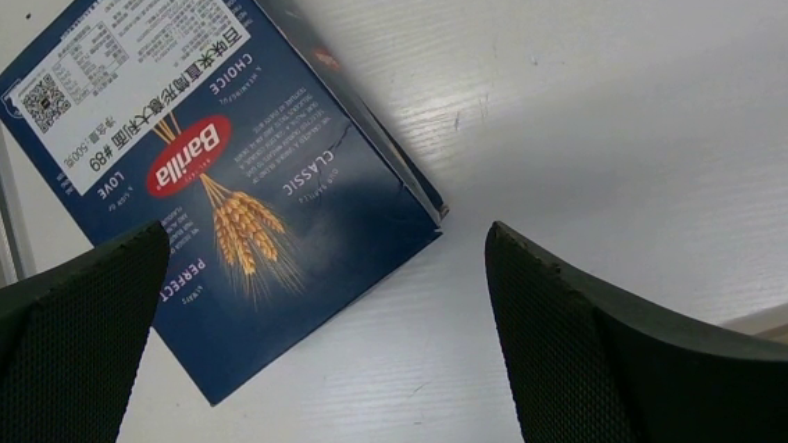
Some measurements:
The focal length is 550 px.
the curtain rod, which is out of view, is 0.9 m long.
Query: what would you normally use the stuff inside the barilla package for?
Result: it's normally cooked and eaten as a meal.
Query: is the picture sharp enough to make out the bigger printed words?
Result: yes, fairly sharp
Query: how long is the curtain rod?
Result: the curtain rod is 0.9 m long.
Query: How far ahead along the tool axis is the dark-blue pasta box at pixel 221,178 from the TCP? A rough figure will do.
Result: 7 cm.
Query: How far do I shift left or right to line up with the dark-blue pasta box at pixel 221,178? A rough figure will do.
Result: 5 cm to the left.
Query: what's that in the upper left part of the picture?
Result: it's a dark blue box of barilla pasta.
